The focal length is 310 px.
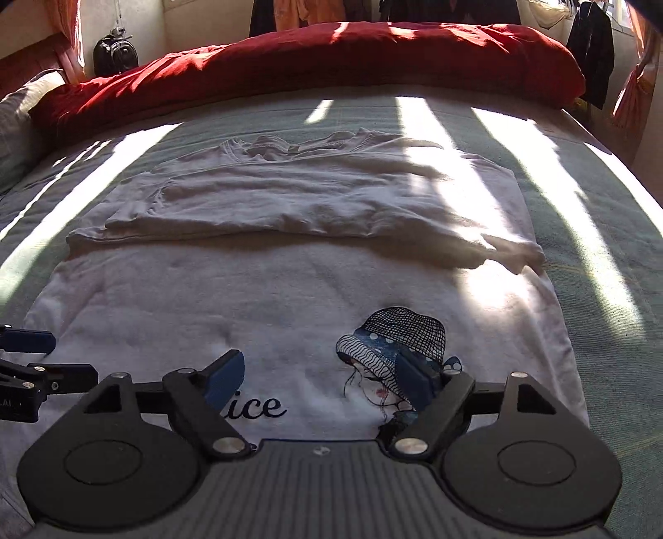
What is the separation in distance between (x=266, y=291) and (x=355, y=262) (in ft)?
0.21

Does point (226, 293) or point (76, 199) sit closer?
point (226, 293)

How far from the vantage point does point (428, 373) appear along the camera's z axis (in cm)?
10.6

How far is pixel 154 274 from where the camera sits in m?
0.22

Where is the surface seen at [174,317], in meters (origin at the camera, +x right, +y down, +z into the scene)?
(-0.100, 0.022, 0.194)

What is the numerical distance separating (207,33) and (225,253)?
2.48m

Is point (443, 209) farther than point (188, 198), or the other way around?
point (188, 198)

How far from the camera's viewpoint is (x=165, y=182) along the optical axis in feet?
1.05

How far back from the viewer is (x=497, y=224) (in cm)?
21.3

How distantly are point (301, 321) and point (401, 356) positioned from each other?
2.79 inches

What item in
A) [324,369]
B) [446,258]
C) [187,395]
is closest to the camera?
[187,395]

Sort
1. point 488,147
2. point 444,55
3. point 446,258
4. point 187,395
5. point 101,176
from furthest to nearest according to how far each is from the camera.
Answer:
1. point 444,55
2. point 101,176
3. point 488,147
4. point 446,258
5. point 187,395

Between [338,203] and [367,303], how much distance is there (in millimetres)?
93

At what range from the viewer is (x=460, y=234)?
201mm

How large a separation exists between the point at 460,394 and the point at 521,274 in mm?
153

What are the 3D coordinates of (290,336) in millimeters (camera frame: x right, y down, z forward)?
(-18, 30, 177)

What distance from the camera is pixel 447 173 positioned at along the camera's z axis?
0.27 meters

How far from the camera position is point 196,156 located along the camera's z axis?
378mm

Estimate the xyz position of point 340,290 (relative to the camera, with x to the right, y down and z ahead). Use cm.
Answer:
(1.2, 0.3, 19.5)

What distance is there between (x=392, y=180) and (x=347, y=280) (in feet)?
0.41

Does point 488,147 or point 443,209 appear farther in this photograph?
point 488,147

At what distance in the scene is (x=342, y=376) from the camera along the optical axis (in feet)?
0.52

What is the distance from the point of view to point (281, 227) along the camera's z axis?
0.747 feet
